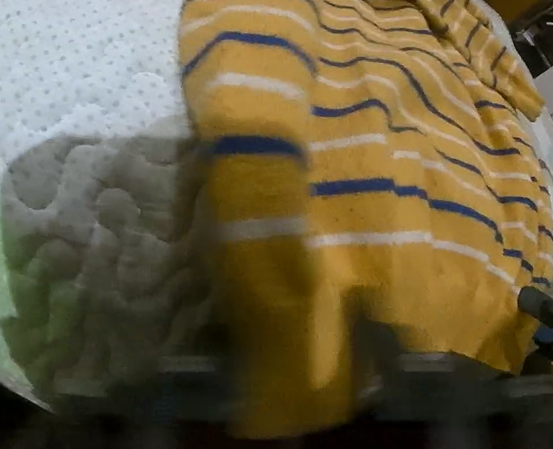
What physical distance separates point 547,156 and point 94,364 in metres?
0.528

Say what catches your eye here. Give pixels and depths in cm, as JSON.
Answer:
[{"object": "quilted bedspread", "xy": [22, 77], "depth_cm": 9.0}]

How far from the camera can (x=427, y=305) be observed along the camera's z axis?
5.56 inches

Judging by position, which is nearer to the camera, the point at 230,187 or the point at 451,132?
the point at 230,187

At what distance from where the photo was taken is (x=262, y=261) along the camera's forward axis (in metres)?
0.105

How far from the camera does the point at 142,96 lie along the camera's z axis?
0.112 meters

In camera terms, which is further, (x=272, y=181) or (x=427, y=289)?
(x=427, y=289)

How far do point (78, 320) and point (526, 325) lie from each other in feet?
0.905

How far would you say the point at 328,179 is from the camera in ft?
0.426

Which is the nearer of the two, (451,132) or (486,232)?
(486,232)

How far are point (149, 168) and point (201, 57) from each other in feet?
0.150

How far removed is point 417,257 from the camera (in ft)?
0.437

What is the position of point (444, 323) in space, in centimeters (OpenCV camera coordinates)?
(8.0, 4.9, 15.2)

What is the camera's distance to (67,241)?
0.097 m

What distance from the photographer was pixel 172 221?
11.2 centimetres

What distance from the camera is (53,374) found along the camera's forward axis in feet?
0.361

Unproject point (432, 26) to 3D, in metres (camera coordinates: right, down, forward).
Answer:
(0.141, -0.182, 0.263)

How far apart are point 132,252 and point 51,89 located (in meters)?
0.063
